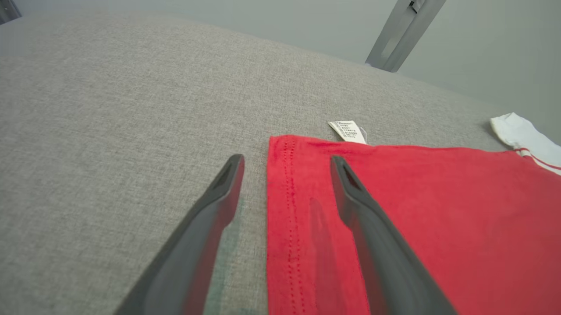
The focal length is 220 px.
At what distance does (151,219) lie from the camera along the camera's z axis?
0.368ft

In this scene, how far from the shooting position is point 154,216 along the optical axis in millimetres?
113

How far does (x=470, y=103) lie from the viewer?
0.283m

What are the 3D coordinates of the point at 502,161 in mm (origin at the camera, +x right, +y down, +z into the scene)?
(210, 12, 192)

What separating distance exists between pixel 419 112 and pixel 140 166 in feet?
0.855

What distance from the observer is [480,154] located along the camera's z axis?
0.193m

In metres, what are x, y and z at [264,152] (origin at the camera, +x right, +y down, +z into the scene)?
(-0.011, 0.002, 0.152)

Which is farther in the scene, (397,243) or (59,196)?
(59,196)

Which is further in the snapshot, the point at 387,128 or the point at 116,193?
the point at 387,128

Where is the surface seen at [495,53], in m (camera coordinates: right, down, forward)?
(0.544, -0.243, 0.509)

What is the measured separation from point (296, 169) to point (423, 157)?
0.375ft

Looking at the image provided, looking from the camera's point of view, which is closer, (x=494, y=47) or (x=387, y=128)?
(x=387, y=128)

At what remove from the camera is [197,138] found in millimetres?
148

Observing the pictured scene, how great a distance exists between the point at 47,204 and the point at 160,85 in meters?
0.109

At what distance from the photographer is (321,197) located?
0.138 metres

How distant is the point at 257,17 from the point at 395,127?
17.85 inches

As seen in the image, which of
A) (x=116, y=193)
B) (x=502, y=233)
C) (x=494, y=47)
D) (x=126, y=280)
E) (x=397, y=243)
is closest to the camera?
(x=397, y=243)

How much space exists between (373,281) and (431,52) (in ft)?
2.156

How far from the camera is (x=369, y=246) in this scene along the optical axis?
2.63 inches

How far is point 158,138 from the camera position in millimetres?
143

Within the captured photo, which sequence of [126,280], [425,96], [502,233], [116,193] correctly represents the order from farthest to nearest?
1. [425,96]
2. [502,233]
3. [116,193]
4. [126,280]

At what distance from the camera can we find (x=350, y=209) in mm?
81

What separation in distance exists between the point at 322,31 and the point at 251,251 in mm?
543
